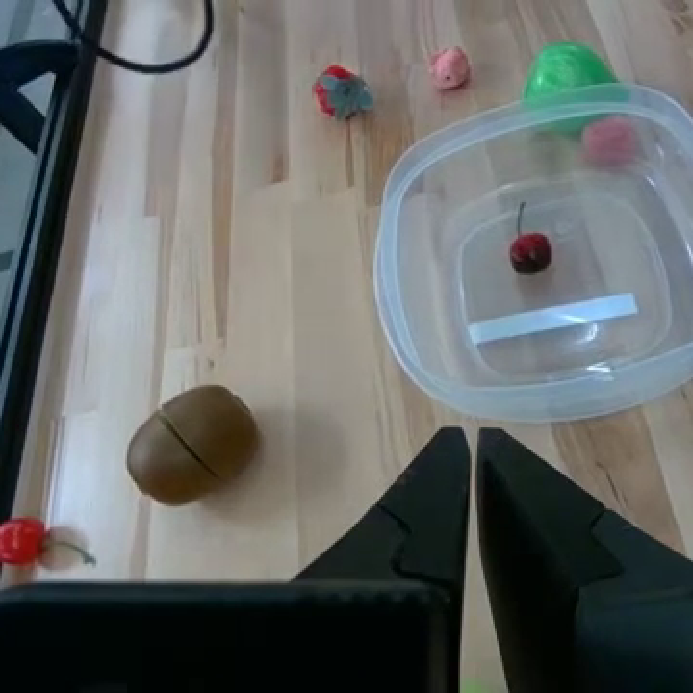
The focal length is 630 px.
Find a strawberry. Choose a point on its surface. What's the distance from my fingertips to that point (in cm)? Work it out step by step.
Where the fingertips would meet: at (482, 462), depth ≈ 11.0 cm
Strawberry: at (339, 87), depth ≈ 42.2 cm
Ahead = object depth - fingertip depth = 42.2 - 11.0 = 31.2 cm
Right of the fingertips ≈ -6.8 cm
Down from the fingertips ≈ -19.9 cm
Straight-line distance = √(ahead² + right² + down²) = √(31.2² + (-6.8)² + (-19.9)²) = 37.6 cm
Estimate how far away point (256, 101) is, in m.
0.479
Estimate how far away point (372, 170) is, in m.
0.414
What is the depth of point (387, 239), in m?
0.378
